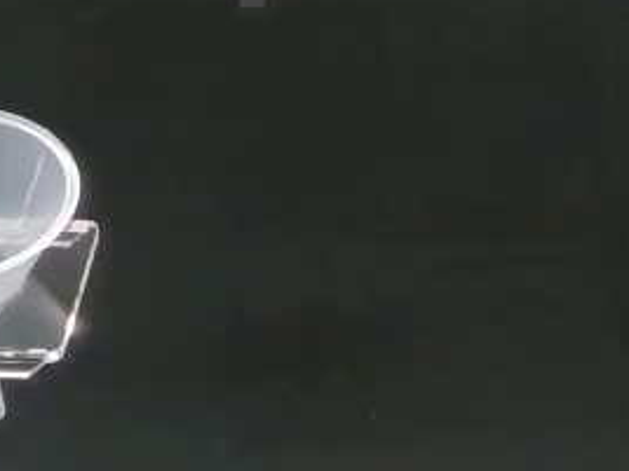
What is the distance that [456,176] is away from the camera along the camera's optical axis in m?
0.851

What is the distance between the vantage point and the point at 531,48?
0.970 metres

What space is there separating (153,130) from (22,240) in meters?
0.421

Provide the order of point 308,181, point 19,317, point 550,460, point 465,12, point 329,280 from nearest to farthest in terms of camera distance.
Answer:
point 19,317, point 550,460, point 329,280, point 308,181, point 465,12

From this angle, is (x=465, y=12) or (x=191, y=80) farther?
(x=465, y=12)

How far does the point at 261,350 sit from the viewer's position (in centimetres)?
73.3

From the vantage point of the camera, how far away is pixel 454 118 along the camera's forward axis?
2.957 feet

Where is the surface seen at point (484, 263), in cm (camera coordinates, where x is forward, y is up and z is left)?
(78.5, -1.5, -9.4)

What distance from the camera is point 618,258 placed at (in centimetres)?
78.4

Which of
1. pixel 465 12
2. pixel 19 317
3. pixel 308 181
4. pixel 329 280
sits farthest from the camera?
pixel 465 12

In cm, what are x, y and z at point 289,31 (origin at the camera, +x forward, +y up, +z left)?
(99.4, 14.0, 1.6)

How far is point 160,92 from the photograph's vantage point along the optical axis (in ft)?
3.067

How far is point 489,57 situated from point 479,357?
301mm

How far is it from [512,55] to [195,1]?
0.230m

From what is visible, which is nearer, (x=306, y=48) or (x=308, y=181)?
(x=308, y=181)

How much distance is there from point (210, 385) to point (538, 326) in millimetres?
173

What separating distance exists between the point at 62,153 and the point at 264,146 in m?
0.409

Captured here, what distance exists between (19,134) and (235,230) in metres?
0.336

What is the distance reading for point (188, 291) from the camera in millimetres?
773

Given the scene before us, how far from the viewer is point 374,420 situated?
0.690 metres

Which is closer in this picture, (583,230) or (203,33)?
(583,230)

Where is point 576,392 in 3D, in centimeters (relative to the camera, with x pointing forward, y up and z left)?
(70.0, -7.8, -13.0)

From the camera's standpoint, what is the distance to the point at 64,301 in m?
0.491
